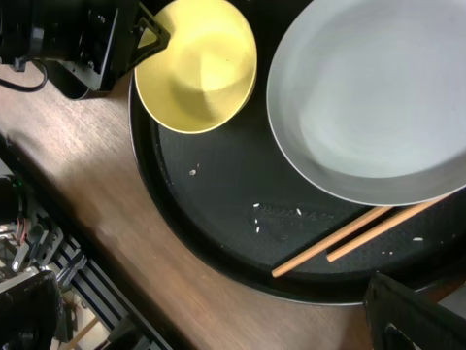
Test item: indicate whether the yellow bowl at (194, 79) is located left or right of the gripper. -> Left.
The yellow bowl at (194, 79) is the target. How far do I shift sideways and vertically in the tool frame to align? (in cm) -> Left by 1.6 centimetres; up by 2.5 centimetres.
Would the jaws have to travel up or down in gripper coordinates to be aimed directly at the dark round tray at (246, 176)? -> Down.
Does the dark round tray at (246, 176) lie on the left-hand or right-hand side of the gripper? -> Right.
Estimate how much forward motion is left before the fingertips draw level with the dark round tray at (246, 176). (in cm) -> 21.8 centimetres.
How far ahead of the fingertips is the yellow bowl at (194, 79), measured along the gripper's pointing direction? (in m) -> 0.268 metres.
